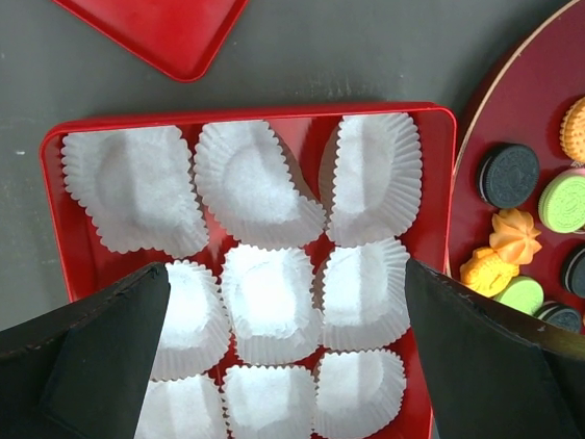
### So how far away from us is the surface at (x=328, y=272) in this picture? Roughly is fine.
~28 centimeters

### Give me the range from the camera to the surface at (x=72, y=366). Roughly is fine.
~8 centimeters

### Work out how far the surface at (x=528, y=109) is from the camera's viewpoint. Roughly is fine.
~29 centimeters

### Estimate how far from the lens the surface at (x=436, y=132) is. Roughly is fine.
~23 centimeters

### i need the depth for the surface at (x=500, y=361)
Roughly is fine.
~8 centimeters

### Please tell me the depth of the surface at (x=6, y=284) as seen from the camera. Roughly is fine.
~23 centimeters

